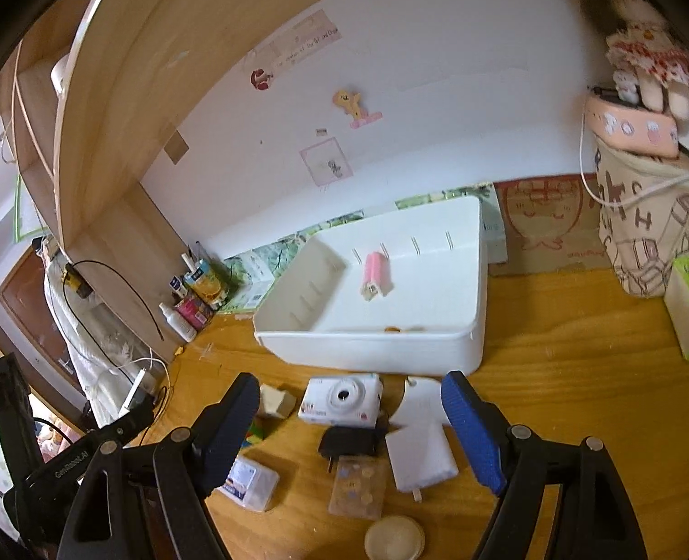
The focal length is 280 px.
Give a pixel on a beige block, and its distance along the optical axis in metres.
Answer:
(277, 400), 0.336 metres

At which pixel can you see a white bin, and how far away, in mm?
(370, 343), 271 mm

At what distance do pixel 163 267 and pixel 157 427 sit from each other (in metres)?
0.432

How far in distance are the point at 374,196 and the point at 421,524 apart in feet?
1.429

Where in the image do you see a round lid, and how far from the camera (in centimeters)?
(394, 540), 15.3 centimeters

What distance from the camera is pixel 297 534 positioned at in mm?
199

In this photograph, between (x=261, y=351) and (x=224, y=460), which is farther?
(x=261, y=351)

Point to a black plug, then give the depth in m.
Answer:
[350, 441], 0.247 m

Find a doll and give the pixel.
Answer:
(645, 60)

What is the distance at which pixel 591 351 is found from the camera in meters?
0.198

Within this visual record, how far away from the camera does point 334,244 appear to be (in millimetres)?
528

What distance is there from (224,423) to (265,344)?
1.041 feet

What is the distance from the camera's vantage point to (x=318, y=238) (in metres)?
0.529

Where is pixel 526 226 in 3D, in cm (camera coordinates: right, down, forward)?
(27.2, -8.7, 35.5)

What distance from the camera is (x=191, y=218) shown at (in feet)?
2.131

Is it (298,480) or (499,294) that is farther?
(499,294)

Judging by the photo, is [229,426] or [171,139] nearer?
[229,426]

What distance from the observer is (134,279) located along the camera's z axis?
595 mm

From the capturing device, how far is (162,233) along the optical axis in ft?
2.231

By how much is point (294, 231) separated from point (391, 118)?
11.70 inches

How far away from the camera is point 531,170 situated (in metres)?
0.299

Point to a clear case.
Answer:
(358, 486)

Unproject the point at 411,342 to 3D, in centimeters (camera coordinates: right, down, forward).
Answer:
(6.0, 5.6, 24.4)
